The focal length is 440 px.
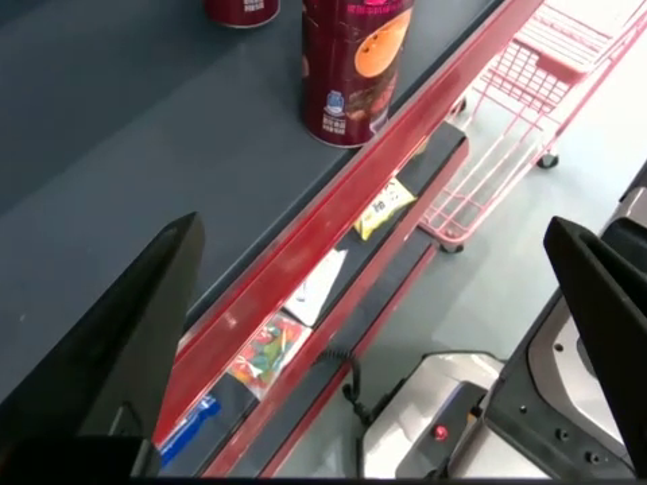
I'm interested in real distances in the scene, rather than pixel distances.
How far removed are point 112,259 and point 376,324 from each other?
952 mm

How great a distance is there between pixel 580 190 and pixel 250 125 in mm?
1538

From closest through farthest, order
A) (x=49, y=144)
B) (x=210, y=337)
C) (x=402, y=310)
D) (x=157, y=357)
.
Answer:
(x=157, y=357) < (x=210, y=337) < (x=49, y=144) < (x=402, y=310)

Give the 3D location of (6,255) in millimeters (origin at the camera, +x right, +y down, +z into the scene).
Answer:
(-195, 8, 279)

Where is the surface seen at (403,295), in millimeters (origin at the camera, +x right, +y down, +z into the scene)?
(222, 149, 1224)

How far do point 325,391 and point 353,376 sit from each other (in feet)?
0.279

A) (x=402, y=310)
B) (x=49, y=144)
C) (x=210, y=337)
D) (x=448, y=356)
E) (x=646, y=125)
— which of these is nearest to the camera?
(x=210, y=337)

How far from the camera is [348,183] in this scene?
32.3 centimetres

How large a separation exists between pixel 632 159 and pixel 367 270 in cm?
142.6

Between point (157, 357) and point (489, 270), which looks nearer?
point (157, 357)

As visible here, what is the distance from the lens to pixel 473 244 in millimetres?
1404

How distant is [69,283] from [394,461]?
32.22 inches

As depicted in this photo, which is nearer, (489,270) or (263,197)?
(263,197)

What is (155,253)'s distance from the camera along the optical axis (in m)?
0.105

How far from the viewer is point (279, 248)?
0.290 m

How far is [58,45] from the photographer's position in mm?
364

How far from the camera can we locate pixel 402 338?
125.7 cm

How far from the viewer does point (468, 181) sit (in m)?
1.477

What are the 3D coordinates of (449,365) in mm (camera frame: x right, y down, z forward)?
(287, 282, 994)

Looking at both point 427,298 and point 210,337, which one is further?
point 427,298

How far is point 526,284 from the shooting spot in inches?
53.39

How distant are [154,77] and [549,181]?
151.1cm

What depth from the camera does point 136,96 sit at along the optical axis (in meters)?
0.343
